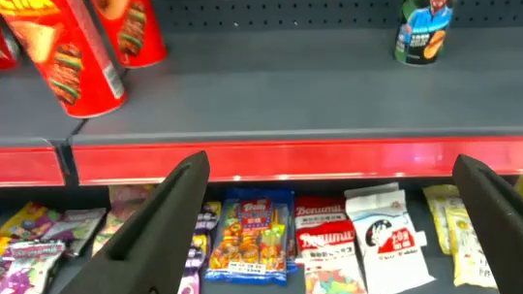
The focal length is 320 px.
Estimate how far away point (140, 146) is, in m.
0.318
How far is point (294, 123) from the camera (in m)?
0.336
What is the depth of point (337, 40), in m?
0.507
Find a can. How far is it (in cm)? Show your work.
Position in the image: (50, 21)
Opposite edges: (37, 67), (95, 29)
Size in pixels = √((95 - 37)² + (67 - 29)²) = 69 px
True size ≈ 6.7 cm
Depth = focal length × true size / size in pixels = 320 × 6.7 / 69 = 31.1 cm
